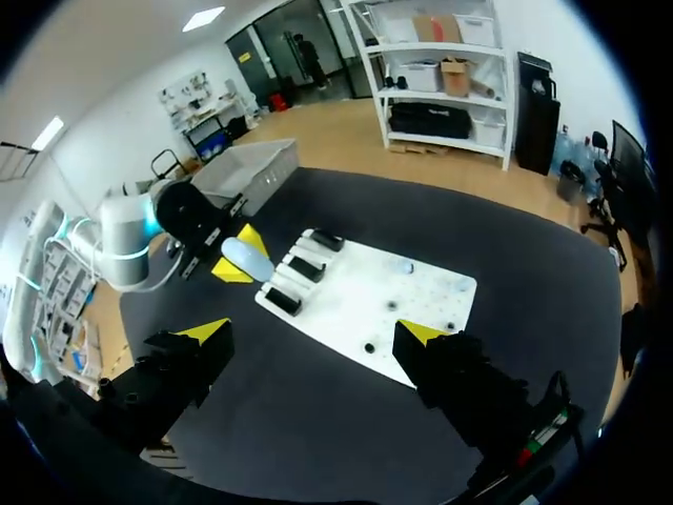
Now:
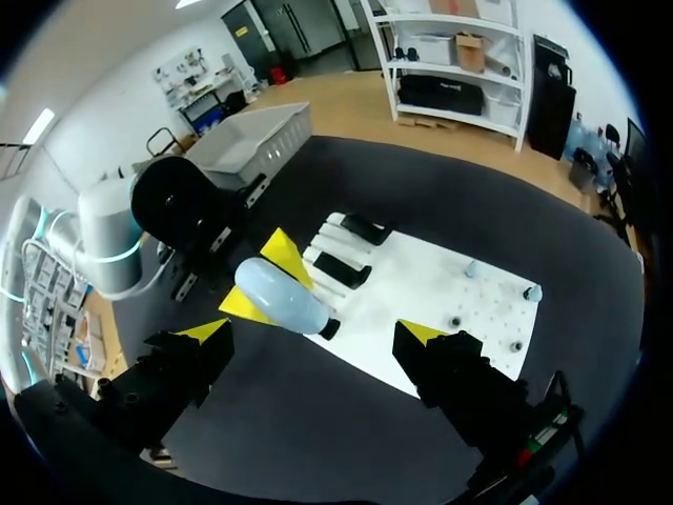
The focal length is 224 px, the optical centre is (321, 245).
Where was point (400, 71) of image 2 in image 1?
[391, 99]
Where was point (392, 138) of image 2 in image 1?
[383, 165]
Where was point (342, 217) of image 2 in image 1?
[311, 231]
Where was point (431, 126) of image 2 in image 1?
[421, 152]
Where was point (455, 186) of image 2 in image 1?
[407, 205]
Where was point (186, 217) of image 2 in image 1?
[199, 224]
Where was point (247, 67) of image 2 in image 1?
[249, 94]
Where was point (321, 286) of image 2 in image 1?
[292, 281]
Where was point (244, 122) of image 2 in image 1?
[242, 153]
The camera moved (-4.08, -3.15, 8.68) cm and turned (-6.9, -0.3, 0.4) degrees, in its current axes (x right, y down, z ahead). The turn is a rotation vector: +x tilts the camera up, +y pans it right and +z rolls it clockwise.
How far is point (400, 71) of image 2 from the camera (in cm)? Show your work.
Match in image 1: (391, 99)
Lens distortion: too large to triangulate
Depth ≈ 150.9 cm
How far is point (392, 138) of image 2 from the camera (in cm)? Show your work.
Match in image 1: (383, 165)
Lens distortion: too large to triangulate
Depth ≈ 154.5 cm
